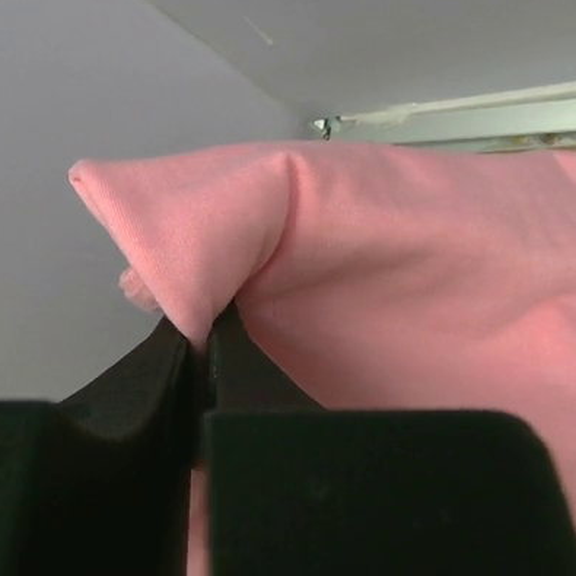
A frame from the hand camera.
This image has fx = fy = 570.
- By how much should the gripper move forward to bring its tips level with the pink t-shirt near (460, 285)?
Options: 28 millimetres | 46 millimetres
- 28 millimetres
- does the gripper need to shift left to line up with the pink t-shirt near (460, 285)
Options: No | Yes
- No
